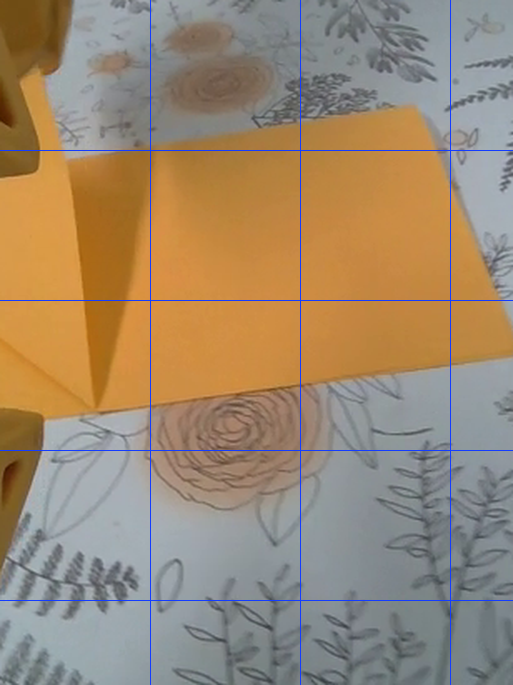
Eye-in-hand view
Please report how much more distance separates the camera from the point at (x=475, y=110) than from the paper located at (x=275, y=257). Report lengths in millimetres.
32
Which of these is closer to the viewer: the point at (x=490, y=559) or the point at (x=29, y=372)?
point at (x=490, y=559)
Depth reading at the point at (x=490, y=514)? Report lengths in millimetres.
125
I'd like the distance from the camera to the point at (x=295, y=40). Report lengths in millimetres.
252
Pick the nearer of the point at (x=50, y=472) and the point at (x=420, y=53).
point at (x=50, y=472)
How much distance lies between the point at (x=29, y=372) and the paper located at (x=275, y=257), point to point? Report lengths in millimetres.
69
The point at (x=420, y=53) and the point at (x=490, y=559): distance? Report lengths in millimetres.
184
